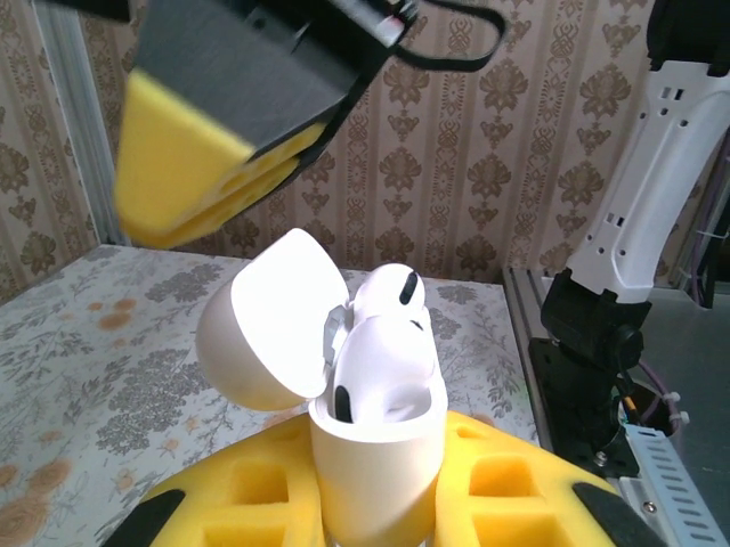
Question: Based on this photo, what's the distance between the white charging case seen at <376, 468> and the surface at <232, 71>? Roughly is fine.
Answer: 11cm

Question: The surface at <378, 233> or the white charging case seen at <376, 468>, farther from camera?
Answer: the surface at <378, 233>

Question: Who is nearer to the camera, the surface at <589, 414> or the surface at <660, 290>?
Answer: the surface at <589, 414>

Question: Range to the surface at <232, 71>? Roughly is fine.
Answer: 12cm

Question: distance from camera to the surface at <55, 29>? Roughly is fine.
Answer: 67cm

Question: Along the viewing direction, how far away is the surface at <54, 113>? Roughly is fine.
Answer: 71cm

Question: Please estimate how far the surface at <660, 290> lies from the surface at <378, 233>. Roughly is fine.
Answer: 48cm

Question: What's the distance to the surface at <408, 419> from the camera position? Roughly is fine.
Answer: 7cm

